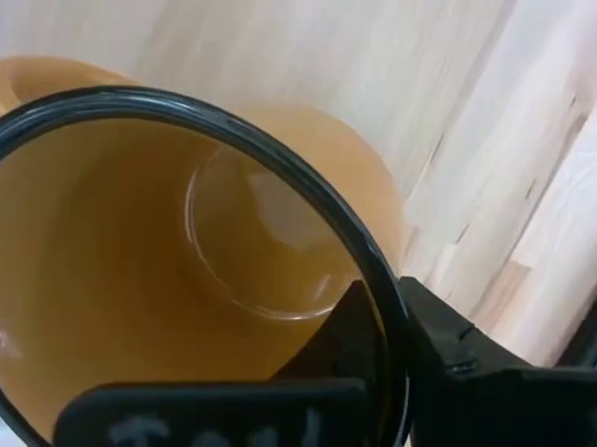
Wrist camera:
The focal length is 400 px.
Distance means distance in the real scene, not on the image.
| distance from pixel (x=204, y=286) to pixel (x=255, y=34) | 11.6 centimeters. |
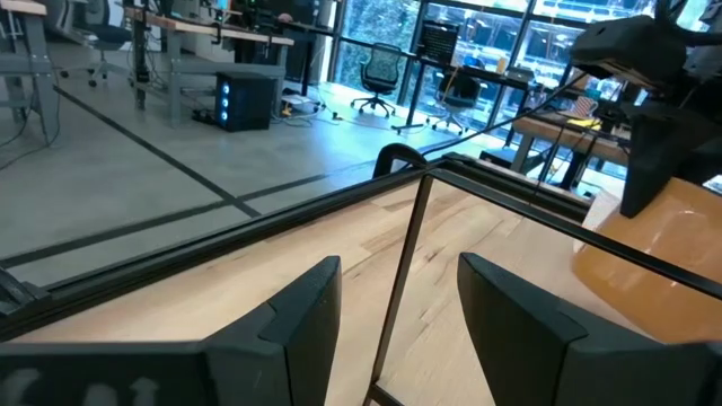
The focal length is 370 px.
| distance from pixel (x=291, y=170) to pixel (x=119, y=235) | 119.0 centimeters. |
